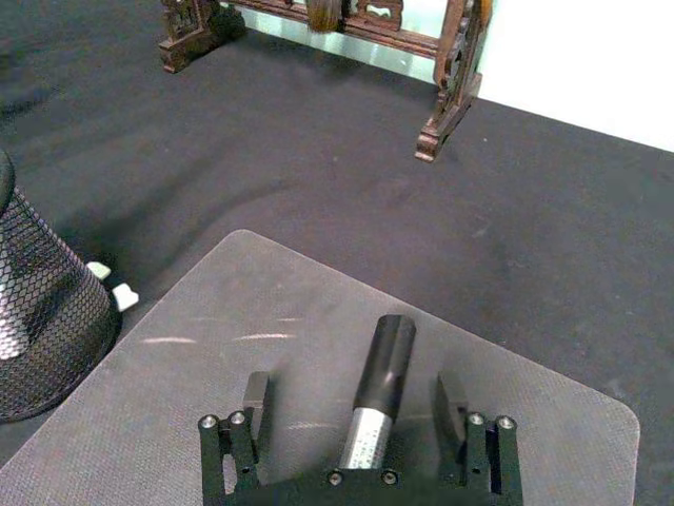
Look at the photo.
1. Which is closer: point 207,39, point 592,297?
Point 592,297
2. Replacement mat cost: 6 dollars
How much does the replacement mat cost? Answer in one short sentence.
The replacement mat costs 6 dollars.
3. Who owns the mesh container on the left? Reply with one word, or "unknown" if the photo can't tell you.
Unknown
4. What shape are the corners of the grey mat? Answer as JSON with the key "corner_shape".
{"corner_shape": "rounded"}
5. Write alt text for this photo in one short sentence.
A robot gripper hovers over a pen-like object on a grey mat, with a mesh container and a carved wooden stand nearby.
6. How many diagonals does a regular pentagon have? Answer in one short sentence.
A regular pentagon has five diagonals.
7. Figure out the depth difference between point 444,27 and the closer black-tipped silver cylinder seen at 385,364
Report lengths in inches. A rough figure will do.
3 inches
